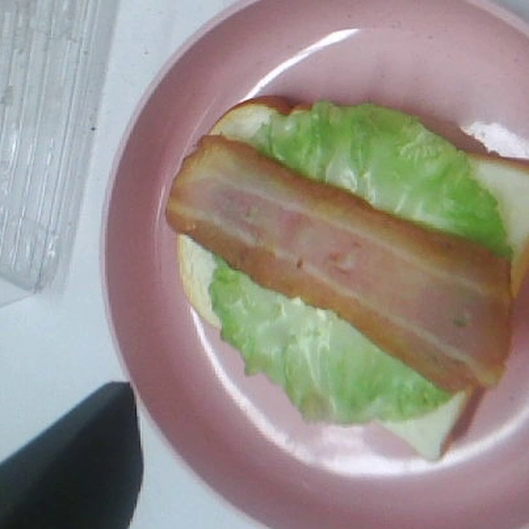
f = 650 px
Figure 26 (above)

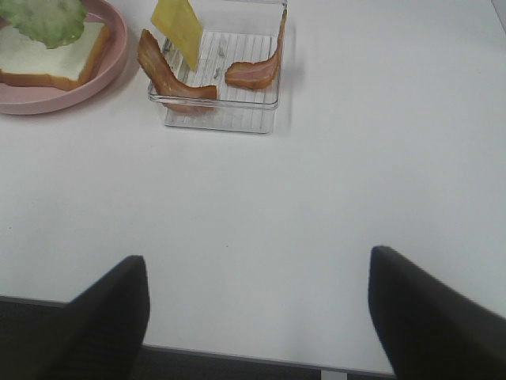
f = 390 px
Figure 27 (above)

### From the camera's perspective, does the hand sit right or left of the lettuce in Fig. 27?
Right.

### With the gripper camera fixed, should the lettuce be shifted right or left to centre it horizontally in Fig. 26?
Left.

